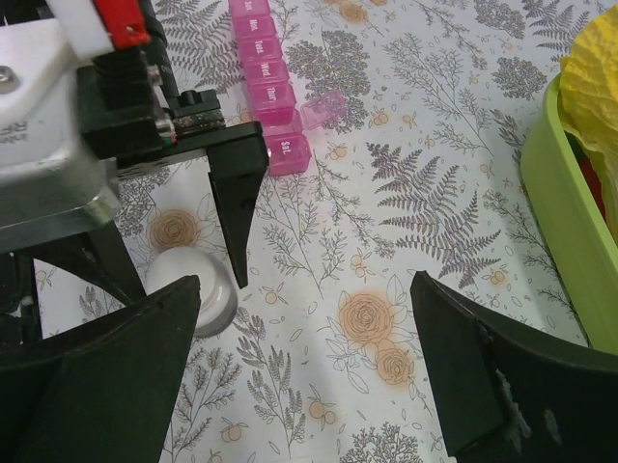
Distance between end-effector fingertips and the green tray at pixel (x=582, y=246), in millimeters? Answer in JSON. Answer: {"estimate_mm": 240}
